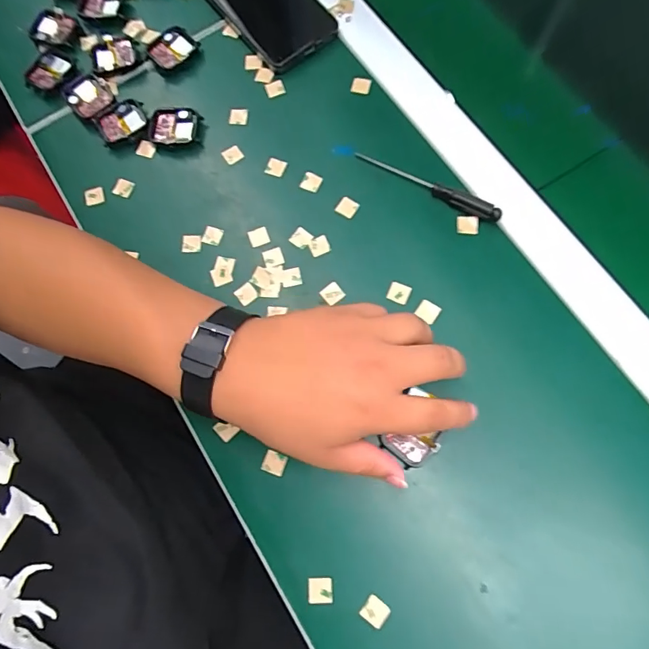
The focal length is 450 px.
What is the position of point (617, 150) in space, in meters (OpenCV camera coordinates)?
(0.245, -0.146, 0.377)

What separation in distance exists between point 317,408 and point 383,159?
240 millimetres

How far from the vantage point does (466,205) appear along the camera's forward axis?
0.375 meters

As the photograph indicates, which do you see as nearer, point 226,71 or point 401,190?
point 401,190

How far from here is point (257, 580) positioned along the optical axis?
43.2cm

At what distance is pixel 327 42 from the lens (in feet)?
1.408

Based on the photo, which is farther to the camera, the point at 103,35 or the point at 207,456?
the point at 103,35

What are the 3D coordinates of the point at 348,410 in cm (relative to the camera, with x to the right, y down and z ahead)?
(1.4, 5.0, 26.5)

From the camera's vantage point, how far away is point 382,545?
1.058ft

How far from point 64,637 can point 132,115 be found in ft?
1.337

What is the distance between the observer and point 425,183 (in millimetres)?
385

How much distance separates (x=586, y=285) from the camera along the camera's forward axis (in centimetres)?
35.9

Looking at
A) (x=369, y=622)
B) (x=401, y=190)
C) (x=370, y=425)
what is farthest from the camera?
(x=401, y=190)

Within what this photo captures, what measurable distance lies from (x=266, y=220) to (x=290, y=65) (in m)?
0.158

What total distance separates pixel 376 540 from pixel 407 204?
267mm

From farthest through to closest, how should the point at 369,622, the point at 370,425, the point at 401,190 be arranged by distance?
the point at 401,190
the point at 369,622
the point at 370,425

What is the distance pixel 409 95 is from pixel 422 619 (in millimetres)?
438

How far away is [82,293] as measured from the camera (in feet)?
0.938

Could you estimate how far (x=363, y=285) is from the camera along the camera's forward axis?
1.240 ft

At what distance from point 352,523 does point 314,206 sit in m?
0.258

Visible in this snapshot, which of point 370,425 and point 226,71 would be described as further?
point 226,71

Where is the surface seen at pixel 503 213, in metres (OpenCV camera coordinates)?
(0.146, -0.091, 0.368)

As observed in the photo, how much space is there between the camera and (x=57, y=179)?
1.353 ft
